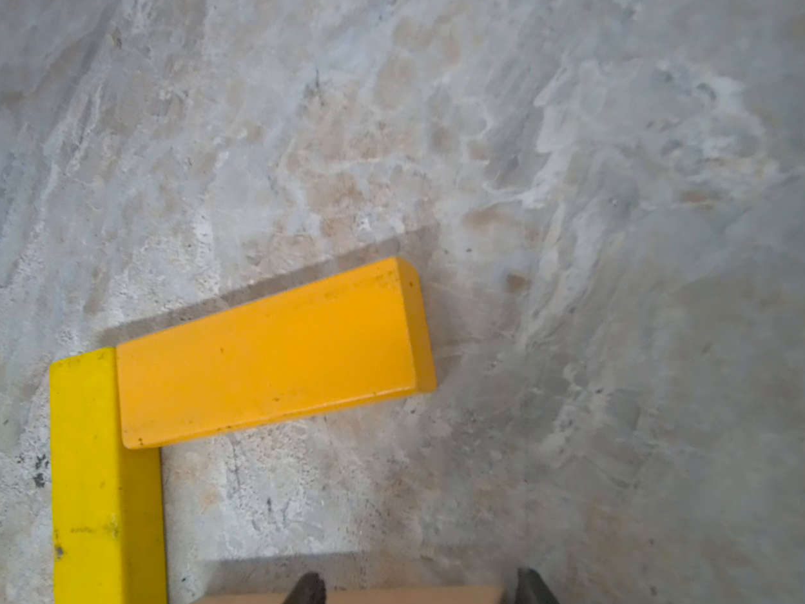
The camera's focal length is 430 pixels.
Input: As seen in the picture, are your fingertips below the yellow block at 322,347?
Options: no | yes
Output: yes
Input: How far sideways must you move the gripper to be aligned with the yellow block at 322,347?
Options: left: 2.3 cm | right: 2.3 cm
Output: left: 2.3 cm
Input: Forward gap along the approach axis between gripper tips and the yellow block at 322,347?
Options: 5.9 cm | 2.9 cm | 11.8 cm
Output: 2.9 cm
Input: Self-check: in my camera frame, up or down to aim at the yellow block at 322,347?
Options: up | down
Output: up
